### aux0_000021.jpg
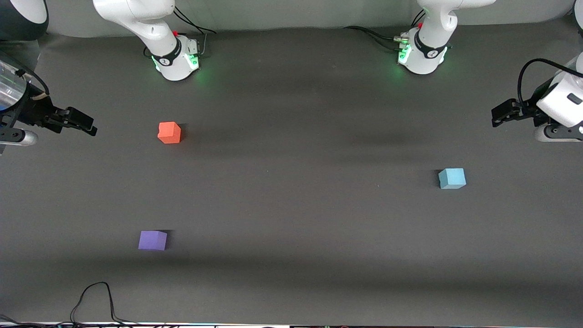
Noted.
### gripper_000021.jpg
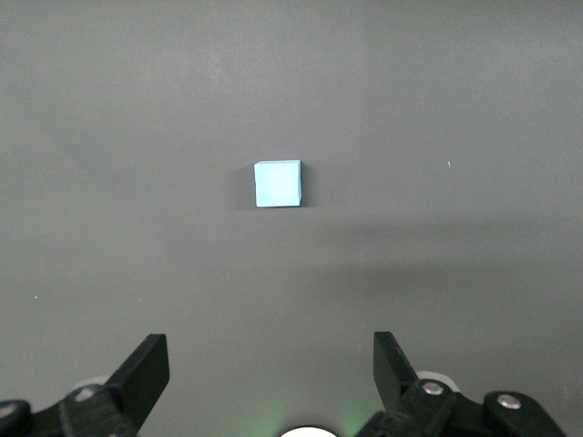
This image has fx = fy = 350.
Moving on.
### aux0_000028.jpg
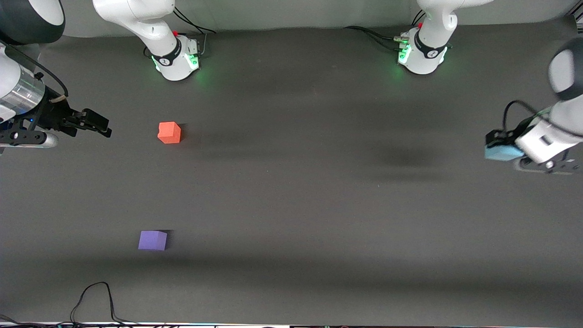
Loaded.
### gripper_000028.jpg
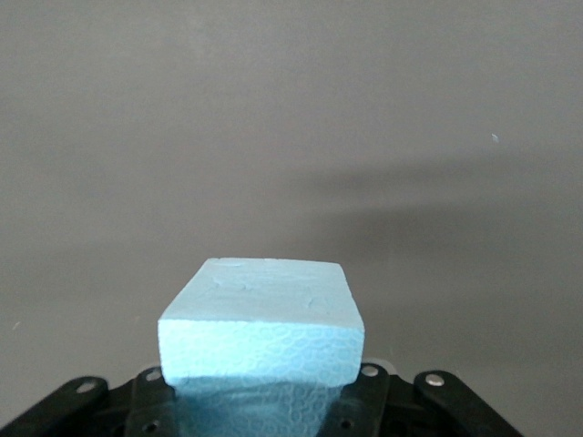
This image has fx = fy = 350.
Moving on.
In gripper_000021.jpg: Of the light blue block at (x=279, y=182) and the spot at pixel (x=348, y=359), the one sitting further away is the spot at pixel (x=348, y=359).
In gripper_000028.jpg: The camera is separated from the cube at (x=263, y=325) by 10.8 cm.
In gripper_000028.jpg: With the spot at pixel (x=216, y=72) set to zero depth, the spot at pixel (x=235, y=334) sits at -29.3 cm.
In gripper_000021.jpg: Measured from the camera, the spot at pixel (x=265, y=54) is 50.0 cm away.
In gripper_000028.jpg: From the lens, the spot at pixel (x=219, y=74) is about 40.2 cm away.
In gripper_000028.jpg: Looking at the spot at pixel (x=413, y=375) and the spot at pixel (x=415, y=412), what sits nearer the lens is the spot at pixel (x=415, y=412).
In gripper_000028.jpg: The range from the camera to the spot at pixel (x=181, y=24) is 38.5 cm.
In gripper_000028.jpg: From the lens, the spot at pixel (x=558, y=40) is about 38.5 cm away.
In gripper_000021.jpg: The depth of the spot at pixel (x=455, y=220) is 54.4 cm.
